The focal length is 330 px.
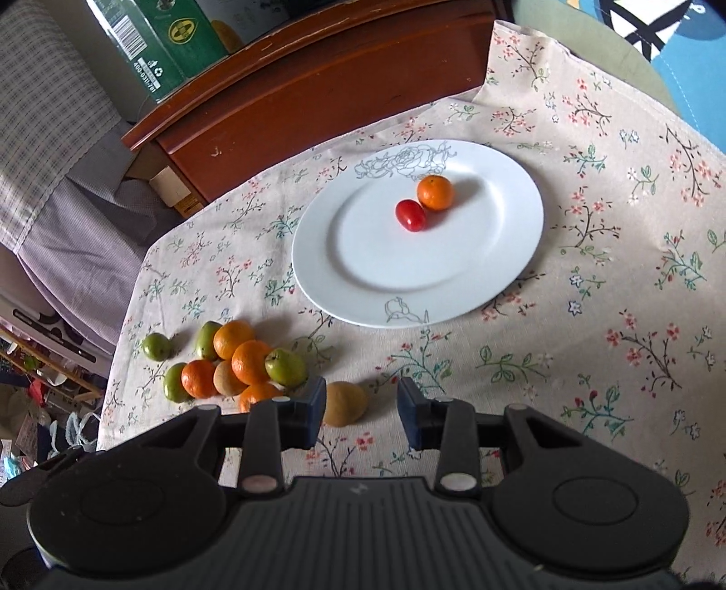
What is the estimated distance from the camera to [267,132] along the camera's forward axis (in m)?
0.352

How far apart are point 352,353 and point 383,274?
0.062 meters

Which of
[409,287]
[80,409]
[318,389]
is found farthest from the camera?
[80,409]

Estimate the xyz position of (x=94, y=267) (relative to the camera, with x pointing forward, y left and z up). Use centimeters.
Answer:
(50.5, 50.8, 7.2)

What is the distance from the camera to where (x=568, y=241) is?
0.656ft

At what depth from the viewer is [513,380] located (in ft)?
0.558

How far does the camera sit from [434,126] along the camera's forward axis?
32.7 centimetres

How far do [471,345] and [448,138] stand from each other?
230 mm

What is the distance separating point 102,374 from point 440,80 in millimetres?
1002

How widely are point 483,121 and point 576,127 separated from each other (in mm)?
101

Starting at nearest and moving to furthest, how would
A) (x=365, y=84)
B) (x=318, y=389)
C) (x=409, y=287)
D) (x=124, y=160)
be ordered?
(x=318, y=389) → (x=409, y=287) → (x=365, y=84) → (x=124, y=160)

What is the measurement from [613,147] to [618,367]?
179mm

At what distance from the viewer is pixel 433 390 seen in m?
0.188

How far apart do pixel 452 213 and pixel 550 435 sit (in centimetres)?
20.8

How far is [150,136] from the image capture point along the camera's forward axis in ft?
1.025

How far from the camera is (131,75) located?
513mm

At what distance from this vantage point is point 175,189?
1.701 ft

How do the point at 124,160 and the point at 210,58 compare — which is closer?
the point at 210,58

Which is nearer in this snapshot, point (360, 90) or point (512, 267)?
point (512, 267)

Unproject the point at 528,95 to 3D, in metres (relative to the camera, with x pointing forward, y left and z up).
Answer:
(0.275, -0.181, 0.222)

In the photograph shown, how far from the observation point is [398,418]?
18.6 cm

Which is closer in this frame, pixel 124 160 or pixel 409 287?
pixel 409 287

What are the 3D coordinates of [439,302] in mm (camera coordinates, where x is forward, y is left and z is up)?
(204, -50, 2)
